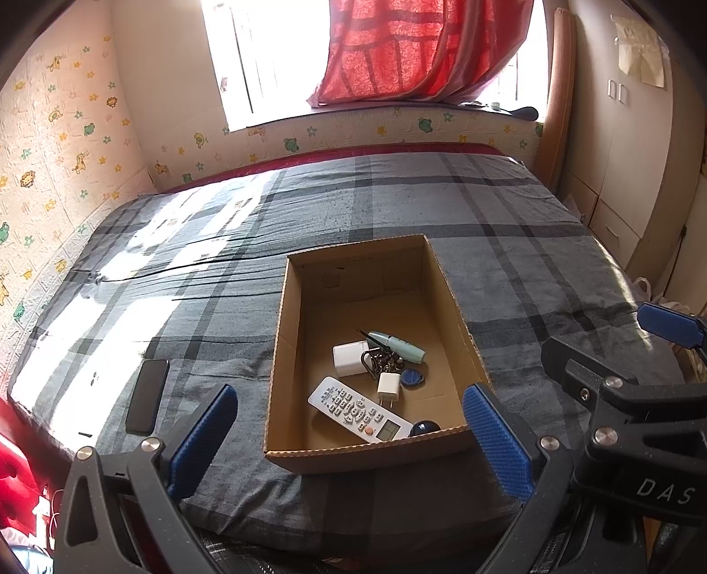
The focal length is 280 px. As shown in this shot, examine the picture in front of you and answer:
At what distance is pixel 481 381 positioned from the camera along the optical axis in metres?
0.242

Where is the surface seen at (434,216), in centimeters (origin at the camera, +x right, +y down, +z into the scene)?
(20.4, -18.0, 66.1)

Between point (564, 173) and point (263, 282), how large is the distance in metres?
1.752

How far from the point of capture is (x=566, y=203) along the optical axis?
1232mm

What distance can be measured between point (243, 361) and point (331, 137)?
1256mm

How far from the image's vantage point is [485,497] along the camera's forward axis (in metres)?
0.220

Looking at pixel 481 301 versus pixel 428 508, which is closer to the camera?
pixel 428 508

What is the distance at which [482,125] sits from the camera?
1175 mm

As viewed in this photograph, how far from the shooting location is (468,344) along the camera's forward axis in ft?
0.906

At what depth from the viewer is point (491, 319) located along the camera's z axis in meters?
0.412

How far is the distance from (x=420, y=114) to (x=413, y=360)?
1303mm

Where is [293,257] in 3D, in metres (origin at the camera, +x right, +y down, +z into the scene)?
(-0.092, -0.046, 0.416)

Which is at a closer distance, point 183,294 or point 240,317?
point 240,317

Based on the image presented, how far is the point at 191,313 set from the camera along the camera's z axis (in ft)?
1.664

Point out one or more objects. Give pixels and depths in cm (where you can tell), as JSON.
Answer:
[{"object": "bed", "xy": [442, 212], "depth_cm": 67.4}, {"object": "window", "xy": [263, 56]}, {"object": "cardboard box", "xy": [281, 355], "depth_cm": 29.7}]

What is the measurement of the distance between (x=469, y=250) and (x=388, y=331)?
27.4 cm

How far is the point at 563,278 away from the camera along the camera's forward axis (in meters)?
0.453

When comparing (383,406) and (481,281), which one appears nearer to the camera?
(383,406)
